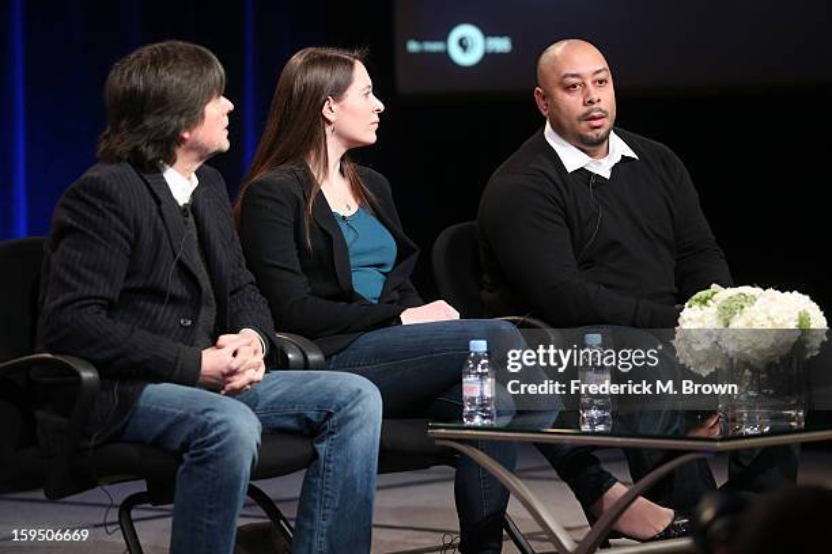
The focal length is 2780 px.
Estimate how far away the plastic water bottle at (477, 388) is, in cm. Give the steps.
Opposite edges: (478, 339), (479, 426)
Actual size ≈ 18.3 cm
Size in pixels = sqrt((479 - 478)^2 + (426 - 339)^2) = 87 px
Depth = focal length * actual size / size in pixels = 2780 * 18.3 / 87 = 584.8 cm
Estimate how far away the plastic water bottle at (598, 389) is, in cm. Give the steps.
Opposite edges: (596, 333), (595, 433)
Actual size ≈ 20.6 cm
Size in pixels = sqrt((596 - 595)^2 + (433 - 333)^2) = 100 px
Depth = focal length * actual size / size in pixels = 2780 * 20.6 / 100 = 572.7 cm
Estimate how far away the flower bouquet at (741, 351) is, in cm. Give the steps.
Opposite edges: (672, 340), (827, 339)
Actual size ≈ 31.0 cm
Size in pixels = sqrt((827 - 672)^2 + (340 - 339)^2) = 155 px
Depth = focal length * actual size / size in pixels = 2780 * 31.0 / 155 = 556.0 cm
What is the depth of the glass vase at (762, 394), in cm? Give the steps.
Opposite edges: (719, 396), (805, 396)
Actual size ≈ 17.1 cm
Size in pixels = 805 - 719 = 86 px
Depth = focal length * actual size / size in pixels = 2780 * 17.1 / 86 = 552.8 cm
